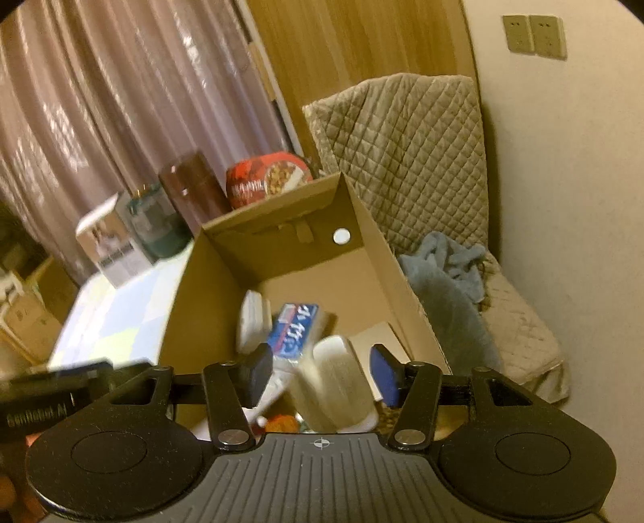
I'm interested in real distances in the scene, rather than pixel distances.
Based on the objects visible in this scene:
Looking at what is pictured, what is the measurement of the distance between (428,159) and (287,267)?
0.436 metres

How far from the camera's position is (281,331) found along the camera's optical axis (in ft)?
1.124

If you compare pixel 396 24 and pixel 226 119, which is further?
pixel 226 119

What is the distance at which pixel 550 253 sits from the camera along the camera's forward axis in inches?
23.57

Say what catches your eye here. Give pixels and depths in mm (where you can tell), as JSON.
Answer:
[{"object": "blue towel", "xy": [450, 273], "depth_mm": 645}, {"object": "cream plug adapter", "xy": [335, 391]}, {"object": "quilted chair", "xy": [411, 152], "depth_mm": 624}]

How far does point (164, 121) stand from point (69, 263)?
1.151 metres

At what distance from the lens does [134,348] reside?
46.0 centimetres

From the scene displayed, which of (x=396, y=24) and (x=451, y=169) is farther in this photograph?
(x=451, y=169)

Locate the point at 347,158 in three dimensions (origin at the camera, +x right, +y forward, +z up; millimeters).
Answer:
(57, 618, 261)

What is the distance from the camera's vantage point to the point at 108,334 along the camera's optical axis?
515 mm

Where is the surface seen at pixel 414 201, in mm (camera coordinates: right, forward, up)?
(224, 685, 187)

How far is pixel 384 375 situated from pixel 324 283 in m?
0.320

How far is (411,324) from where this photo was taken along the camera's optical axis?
23.4 cm

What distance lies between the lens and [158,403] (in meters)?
0.066

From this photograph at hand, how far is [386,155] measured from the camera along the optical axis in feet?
2.015

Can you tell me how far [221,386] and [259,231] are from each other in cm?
34.5

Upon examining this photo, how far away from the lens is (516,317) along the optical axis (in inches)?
24.25

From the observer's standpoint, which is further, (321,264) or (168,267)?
(168,267)
